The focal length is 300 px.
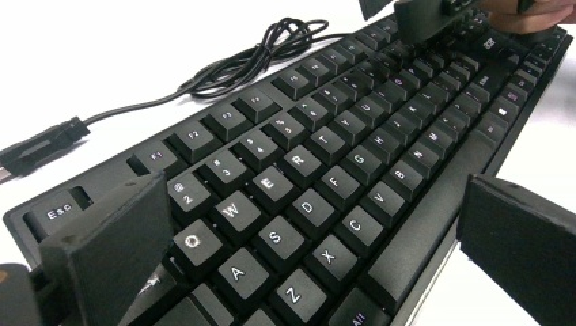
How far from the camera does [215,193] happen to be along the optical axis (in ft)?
0.395

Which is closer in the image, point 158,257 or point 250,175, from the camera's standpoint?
point 158,257

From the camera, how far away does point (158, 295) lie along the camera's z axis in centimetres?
9.2

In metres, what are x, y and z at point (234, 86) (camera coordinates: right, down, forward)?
(-0.031, -0.045, 0.175)

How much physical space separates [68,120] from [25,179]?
3.2 centimetres

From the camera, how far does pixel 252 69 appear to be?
0.599 ft

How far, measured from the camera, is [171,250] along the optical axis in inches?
4.08

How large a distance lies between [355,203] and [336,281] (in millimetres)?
37

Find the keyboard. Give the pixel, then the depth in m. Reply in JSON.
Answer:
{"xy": [326, 156], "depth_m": 0.139}

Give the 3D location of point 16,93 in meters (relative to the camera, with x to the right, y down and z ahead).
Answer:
(-0.145, -0.037, 0.157)

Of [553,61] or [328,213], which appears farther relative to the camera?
[553,61]

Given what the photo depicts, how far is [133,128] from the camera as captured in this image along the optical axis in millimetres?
155

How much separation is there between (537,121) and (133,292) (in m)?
0.270

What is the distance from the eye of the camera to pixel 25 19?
0.639 ft

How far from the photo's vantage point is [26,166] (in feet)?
0.418

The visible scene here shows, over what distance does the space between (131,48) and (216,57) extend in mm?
56

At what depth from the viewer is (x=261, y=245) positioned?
0.109 meters

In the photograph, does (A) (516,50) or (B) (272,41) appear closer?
(B) (272,41)
